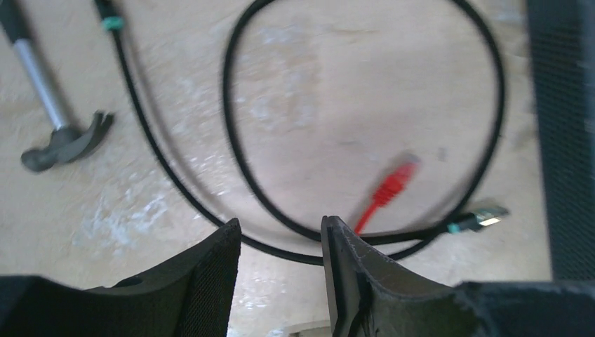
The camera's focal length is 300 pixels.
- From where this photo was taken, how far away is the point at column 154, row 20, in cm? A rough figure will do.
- Roughly 21 centimetres from the viewpoint.
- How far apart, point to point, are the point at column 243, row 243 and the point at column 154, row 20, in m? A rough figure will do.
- Best guess: 0.17 metres.
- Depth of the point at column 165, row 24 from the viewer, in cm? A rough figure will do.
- Looks like 21 centimetres.
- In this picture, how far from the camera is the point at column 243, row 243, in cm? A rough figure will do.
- About 23 centimetres.
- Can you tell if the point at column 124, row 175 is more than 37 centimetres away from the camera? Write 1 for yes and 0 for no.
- 0
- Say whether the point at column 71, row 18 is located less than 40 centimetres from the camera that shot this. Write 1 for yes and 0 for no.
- 1
